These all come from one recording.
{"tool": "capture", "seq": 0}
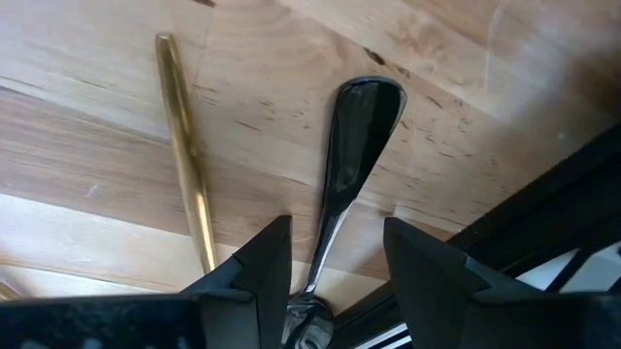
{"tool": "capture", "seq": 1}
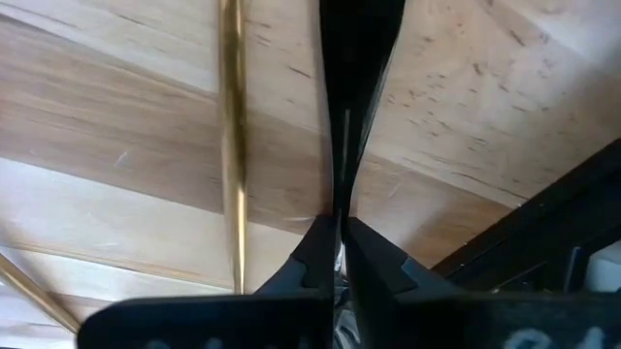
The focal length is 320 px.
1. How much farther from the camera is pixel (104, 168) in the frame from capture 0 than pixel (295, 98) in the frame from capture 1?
24 mm
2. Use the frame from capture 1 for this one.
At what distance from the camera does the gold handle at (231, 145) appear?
72 mm
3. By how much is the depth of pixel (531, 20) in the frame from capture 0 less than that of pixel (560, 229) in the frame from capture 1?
24 mm
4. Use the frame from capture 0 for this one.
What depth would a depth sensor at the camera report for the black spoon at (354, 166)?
90 mm
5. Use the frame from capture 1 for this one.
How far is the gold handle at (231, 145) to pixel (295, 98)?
19 mm
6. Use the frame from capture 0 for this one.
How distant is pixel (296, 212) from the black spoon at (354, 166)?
29 mm
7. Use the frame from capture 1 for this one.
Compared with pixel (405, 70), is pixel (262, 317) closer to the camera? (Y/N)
Y
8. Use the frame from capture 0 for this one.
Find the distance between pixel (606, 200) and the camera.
80 mm
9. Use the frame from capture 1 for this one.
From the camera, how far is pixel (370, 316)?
74 mm
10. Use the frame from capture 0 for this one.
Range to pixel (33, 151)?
85 mm
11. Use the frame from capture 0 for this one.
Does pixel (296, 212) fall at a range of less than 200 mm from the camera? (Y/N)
Y
